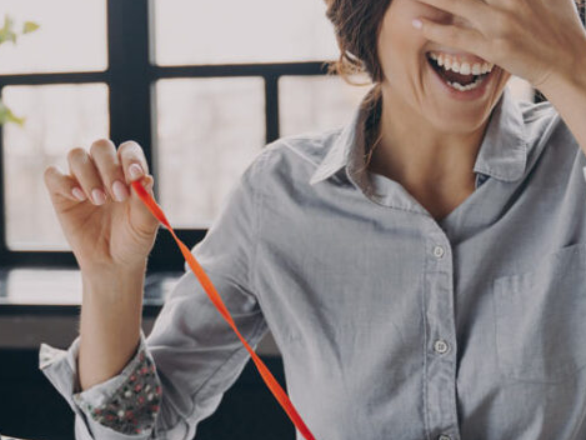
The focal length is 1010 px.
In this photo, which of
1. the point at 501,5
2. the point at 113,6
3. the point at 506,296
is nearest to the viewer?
the point at 501,5

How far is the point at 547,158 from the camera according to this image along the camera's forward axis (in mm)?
1191

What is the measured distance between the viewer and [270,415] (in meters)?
2.23

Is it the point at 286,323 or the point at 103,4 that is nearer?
the point at 286,323

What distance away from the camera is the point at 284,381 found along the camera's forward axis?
2.20 metres

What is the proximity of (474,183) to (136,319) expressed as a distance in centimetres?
43

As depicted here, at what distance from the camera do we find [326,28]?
2654mm

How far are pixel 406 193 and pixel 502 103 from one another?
175 millimetres

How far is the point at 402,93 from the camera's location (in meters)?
1.18

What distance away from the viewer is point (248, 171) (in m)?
1.29

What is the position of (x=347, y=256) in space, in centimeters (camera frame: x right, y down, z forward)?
(6, 4, 118)

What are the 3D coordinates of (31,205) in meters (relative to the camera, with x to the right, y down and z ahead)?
(-0.75, -0.04, 2.86)

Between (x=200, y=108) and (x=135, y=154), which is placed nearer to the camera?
(x=135, y=154)

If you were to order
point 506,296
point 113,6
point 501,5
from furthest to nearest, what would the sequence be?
point 113,6
point 506,296
point 501,5

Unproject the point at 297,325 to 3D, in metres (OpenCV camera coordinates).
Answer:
(0.01, 0.13, 1.21)

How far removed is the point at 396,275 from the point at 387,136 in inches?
7.9

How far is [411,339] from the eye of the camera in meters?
1.14

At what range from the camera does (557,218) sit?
1.16 metres

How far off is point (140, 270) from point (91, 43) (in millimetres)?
1847

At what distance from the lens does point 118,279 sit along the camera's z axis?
1064mm

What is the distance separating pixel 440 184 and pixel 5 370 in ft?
4.99

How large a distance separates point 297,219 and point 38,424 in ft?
4.68

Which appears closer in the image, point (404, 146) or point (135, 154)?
point (135, 154)
